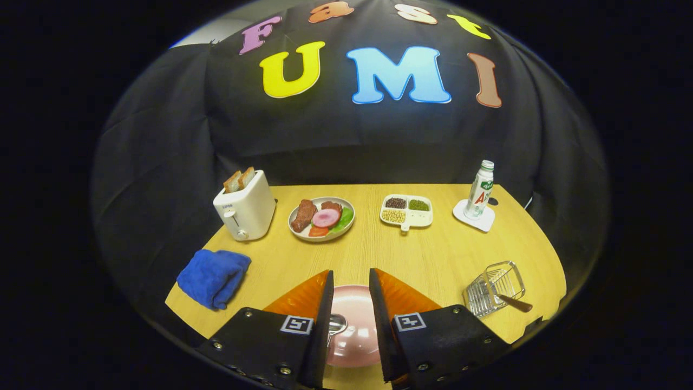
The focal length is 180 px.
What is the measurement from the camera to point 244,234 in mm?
419

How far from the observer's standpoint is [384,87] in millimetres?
472

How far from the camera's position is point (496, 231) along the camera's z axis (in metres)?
0.380

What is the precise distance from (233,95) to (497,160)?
3.910ft

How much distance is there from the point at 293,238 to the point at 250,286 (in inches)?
7.72

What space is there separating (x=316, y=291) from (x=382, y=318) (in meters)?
0.052

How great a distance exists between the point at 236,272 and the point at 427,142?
0.737 m

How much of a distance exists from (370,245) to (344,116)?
1.611ft

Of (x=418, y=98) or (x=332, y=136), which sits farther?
(x=332, y=136)

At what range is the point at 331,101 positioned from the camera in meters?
0.529

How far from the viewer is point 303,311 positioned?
3.13 inches

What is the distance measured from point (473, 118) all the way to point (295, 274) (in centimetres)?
79.7

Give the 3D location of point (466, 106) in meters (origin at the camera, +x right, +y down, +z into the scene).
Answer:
(0.418, -0.396, 0.446)

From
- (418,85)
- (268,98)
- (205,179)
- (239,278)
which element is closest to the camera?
(239,278)

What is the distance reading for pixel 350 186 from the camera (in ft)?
2.329

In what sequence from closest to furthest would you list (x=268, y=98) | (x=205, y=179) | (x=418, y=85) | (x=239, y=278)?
(x=239, y=278) → (x=418, y=85) → (x=268, y=98) → (x=205, y=179)

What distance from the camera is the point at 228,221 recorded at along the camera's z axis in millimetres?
387

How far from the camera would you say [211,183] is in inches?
28.55

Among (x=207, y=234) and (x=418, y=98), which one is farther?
(x=207, y=234)

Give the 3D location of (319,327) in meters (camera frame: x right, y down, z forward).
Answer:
(-0.016, 0.072, 0.066)

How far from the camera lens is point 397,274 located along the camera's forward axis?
13.10 inches

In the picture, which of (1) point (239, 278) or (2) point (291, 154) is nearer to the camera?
(1) point (239, 278)

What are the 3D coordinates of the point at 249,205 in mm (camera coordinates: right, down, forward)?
(-255, 10, 401)
